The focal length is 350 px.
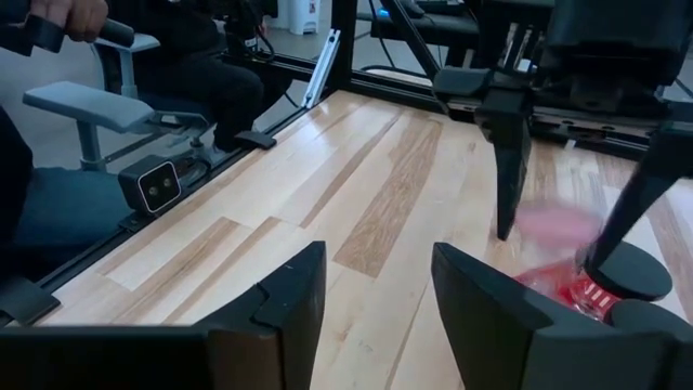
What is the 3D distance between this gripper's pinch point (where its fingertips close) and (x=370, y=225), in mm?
272

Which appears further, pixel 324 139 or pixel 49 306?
pixel 324 139

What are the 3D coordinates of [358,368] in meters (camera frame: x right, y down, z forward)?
(0.009, 0.125, 0.254)

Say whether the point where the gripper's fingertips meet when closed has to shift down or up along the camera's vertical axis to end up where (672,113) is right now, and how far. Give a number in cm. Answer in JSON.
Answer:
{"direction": "up", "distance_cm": 6.1}

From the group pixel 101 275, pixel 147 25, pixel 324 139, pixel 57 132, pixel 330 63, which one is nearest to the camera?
pixel 101 275

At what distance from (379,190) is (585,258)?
0.242m

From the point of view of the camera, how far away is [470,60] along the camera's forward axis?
3.391ft

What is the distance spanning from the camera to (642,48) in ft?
0.476

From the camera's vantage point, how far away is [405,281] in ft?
1.060

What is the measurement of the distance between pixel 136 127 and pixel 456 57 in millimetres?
863

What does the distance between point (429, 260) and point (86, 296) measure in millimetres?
301

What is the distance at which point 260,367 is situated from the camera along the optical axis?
0.166 feet

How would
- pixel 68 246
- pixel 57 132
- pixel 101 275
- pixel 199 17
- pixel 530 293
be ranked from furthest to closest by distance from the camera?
pixel 57 132 → pixel 199 17 → pixel 68 246 → pixel 101 275 → pixel 530 293

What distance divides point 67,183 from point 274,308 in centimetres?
86.4

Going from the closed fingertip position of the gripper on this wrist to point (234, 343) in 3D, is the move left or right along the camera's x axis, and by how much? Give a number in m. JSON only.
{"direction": "left", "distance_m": 0.024}

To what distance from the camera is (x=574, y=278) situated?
235mm

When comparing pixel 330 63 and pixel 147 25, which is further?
pixel 147 25

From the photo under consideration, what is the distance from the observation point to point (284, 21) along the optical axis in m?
3.469

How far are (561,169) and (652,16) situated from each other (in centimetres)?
41.7

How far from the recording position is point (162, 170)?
35.3cm

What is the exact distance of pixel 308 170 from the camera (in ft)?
1.498

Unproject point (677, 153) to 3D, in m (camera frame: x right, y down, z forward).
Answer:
(0.155, -0.020, 0.164)

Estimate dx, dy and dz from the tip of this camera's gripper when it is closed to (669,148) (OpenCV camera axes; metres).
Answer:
(0.142, -0.041, 0.056)

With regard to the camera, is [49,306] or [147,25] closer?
[49,306]

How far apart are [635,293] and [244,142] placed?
446 mm

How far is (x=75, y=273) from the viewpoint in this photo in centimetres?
30.2

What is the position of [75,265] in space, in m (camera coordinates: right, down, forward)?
(-0.240, 0.062, 0.308)
